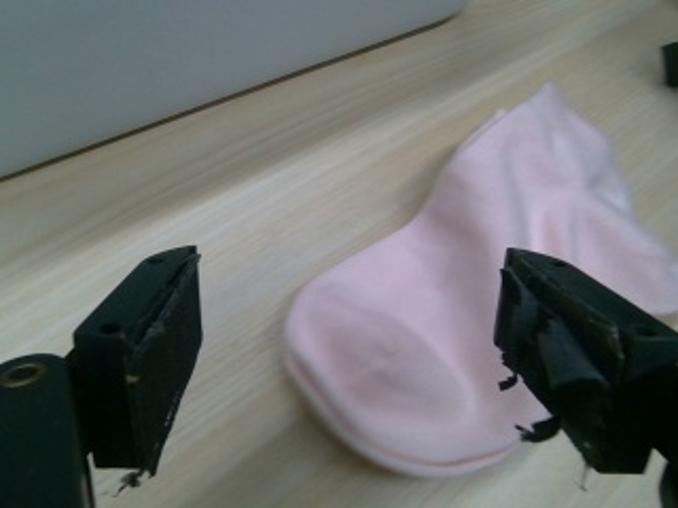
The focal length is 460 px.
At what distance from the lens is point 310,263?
0.176 meters

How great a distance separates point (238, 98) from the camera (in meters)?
0.211

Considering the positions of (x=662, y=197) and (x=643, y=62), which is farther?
(x=643, y=62)

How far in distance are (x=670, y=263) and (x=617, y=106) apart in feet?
0.342

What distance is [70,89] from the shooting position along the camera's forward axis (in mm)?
153

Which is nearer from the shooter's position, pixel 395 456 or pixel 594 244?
pixel 395 456

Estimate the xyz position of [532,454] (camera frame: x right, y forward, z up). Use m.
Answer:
(0.064, 0.156, -0.066)

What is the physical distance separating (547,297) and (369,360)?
0.275 ft

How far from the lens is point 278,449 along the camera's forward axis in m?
0.142

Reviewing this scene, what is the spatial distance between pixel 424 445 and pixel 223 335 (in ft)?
0.249

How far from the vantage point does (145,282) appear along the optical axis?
0.265 ft

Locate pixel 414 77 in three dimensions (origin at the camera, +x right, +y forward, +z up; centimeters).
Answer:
(3.8, 24.0, 9.1)

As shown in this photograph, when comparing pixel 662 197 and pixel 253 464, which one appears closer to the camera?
pixel 253 464

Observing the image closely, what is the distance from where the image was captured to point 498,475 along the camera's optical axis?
0.495 ft

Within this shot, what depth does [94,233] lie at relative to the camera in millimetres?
166

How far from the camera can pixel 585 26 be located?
0.291 meters

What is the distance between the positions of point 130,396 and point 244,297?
0.326 feet
